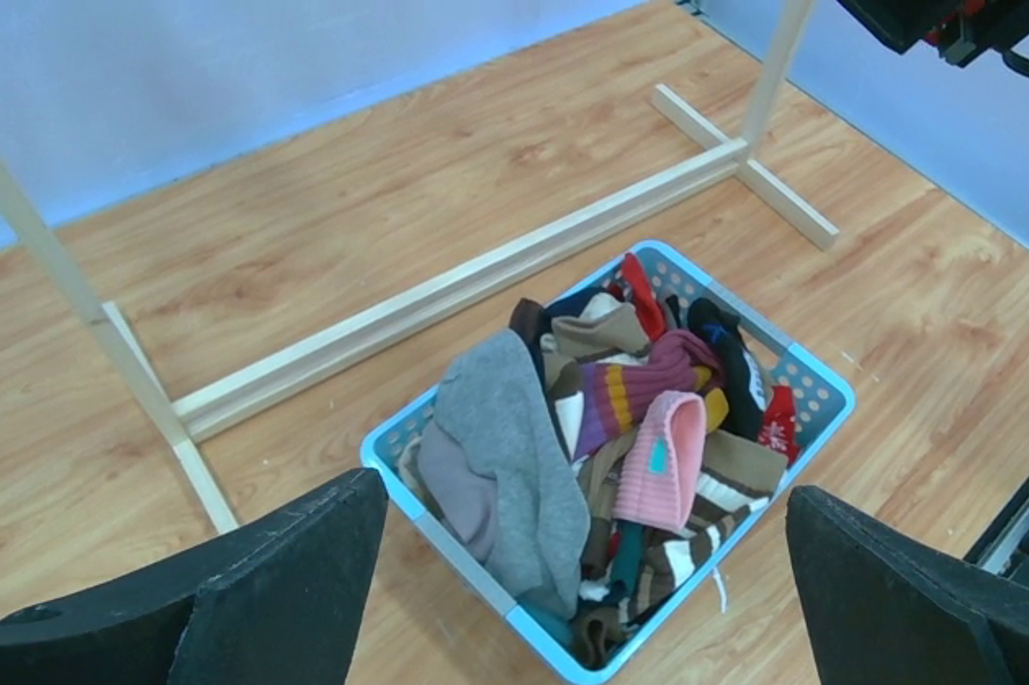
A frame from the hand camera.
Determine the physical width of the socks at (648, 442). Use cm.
4.4 centimetres
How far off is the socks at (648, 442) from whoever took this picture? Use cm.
41.2 centimetres
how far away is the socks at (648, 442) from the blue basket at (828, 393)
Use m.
0.185 metres
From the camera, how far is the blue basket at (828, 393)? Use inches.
20.6 inches
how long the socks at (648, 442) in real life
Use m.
0.077 metres
